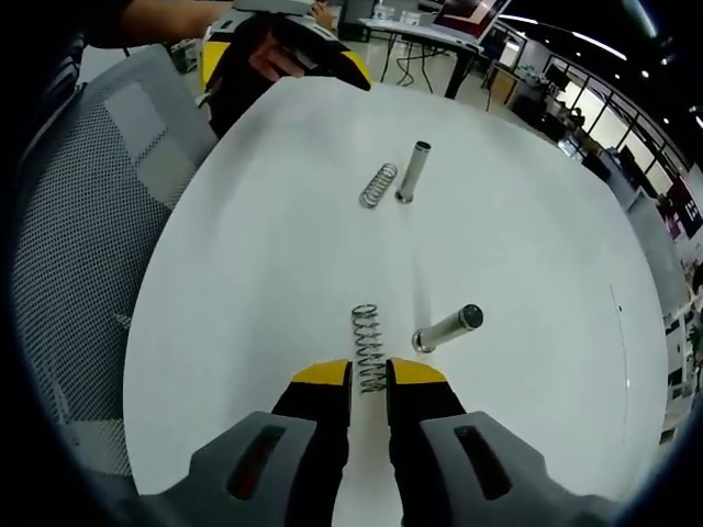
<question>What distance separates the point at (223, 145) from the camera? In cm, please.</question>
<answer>21.5</answer>
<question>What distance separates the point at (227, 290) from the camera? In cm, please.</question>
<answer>13.4</answer>
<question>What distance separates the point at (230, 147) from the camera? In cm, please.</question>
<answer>21.3</answer>
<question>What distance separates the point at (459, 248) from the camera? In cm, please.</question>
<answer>17.9</answer>
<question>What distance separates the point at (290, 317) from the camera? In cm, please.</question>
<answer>13.3</answer>
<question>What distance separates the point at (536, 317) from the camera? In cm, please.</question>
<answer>15.6</answer>
